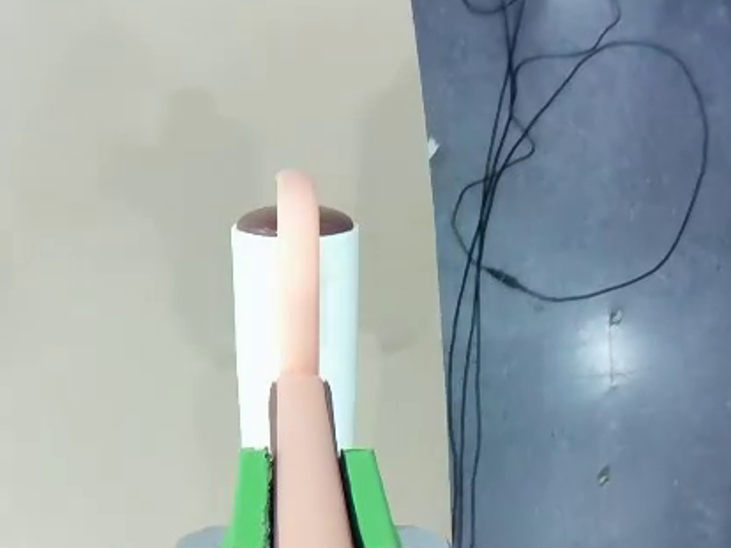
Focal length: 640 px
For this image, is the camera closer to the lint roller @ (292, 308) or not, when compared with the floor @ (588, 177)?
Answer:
yes
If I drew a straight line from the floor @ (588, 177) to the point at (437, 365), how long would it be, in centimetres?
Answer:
approximately 95.9 centimetres
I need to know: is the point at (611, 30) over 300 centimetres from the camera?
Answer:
no
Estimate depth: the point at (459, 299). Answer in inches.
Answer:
approximately 48.5 inches
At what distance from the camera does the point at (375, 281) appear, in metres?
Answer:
approximately 0.349 metres
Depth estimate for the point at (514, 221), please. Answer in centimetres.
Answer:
approximately 121.0 centimetres
